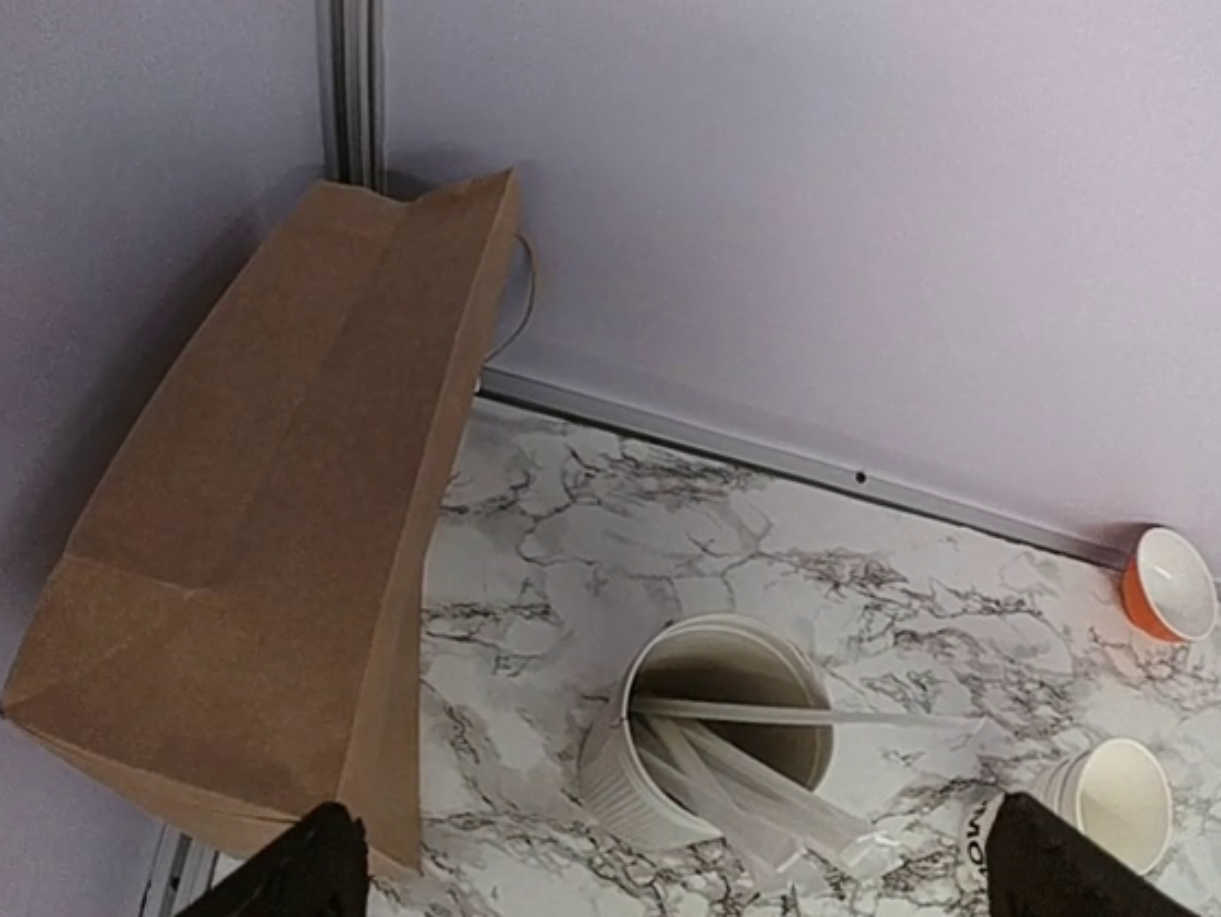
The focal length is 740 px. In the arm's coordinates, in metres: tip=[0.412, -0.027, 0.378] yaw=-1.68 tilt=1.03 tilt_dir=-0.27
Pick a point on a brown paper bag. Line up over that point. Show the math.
Brown paper bag: pixel (219, 657)
Spot straight below the gripper: (528, 882)
Offset right in the image ≈ -0.111 m
Offset up in the image ≈ 0.050 m
Image right, in the arm's axes = (cos(yaw), sin(yaw)) = (cos(-1.68), sin(-1.68)) = (-0.109, -0.994)
Image up, in the arm's axes = (-sin(yaw), cos(yaw)) = (0.994, -0.109)
Move = offset right × image right + offset up × image up = -0.111 × (-0.109, -0.994) + 0.050 × (0.994, -0.109) = (0.062, 0.105) m
Goal = tip + move = (0.412, -0.027) + (0.062, 0.105) = (0.474, 0.078) m
Length of the move = √(0.062² + 0.105²) = 0.122 m
Lined up to begin with (within 0.02 m)? 0.122 ≥ 0.02, so no
